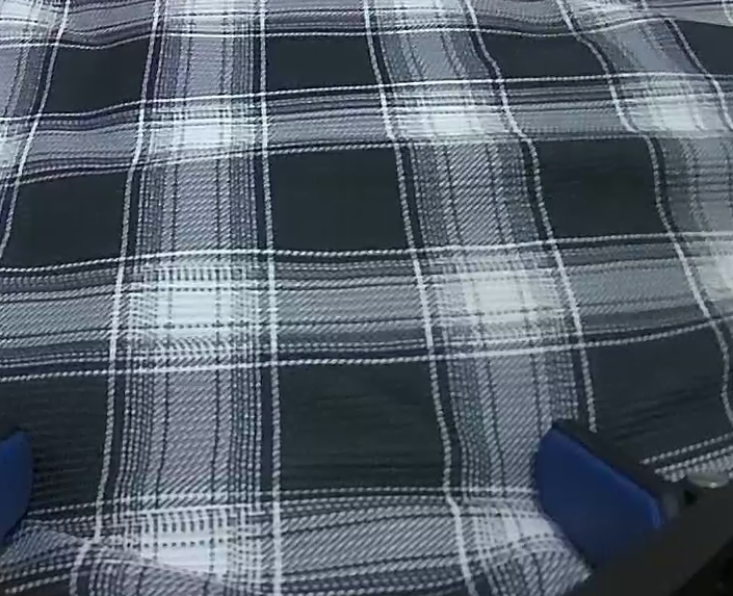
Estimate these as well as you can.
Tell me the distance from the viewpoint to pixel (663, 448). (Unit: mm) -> 148 mm
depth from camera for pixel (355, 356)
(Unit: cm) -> 15.6 cm
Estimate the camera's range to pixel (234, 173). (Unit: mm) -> 185 mm
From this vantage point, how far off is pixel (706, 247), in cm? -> 18.1 cm
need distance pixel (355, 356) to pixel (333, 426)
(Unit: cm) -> 1.7 cm
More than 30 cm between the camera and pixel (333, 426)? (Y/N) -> N
